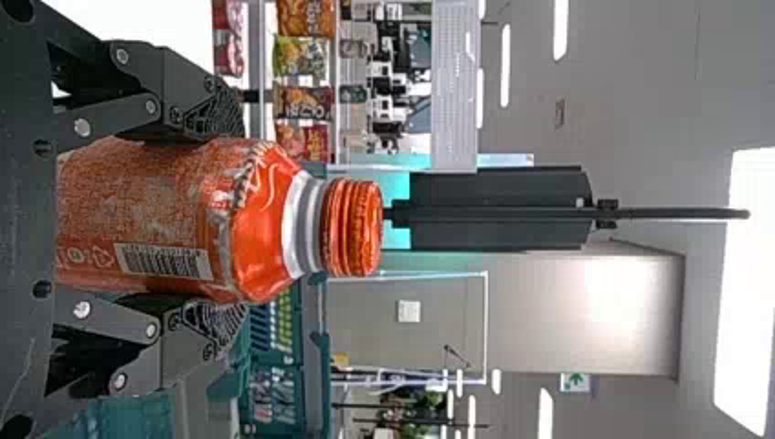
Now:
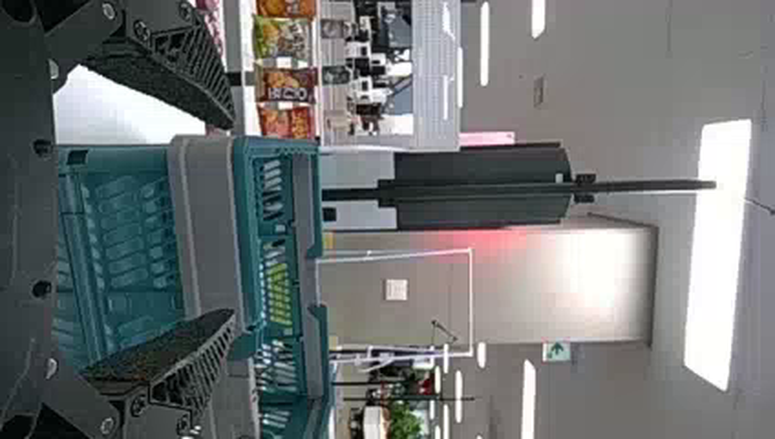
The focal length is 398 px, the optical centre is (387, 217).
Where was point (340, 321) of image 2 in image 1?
[351, 342]
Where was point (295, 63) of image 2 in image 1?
[313, 81]
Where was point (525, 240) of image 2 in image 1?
[544, 265]
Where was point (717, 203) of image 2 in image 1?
[750, 234]
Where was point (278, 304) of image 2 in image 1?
[280, 330]
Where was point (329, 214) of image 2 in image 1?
hidden
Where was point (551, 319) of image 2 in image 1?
[569, 348]
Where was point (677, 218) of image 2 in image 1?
[706, 247]
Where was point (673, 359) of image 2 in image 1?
[702, 396]
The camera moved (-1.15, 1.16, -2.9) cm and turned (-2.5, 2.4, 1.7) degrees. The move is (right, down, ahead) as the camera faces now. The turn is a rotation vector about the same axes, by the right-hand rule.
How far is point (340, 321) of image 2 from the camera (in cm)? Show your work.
Same point in image 1: (351, 342)
Lens distortion: small
With the camera's turn undone = (351, 342) rotated by (2.5, -2.4, -1.7) degrees = (338, 325)
Parallax in y = 325 − 321 = 4 px, too small to triangulate
Estimated depth ≈ 241.8 cm
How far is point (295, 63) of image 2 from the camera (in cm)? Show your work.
Same point in image 1: (313, 81)
Lens distortion: small
With the camera's turn undone = (313, 81) rotated by (2.5, -2.4, -1.7) degrees = (290, 63)
Parallax in x = 290 − 295 = -5 px, too small to triangulate
Estimated depth ≈ 155.9 cm
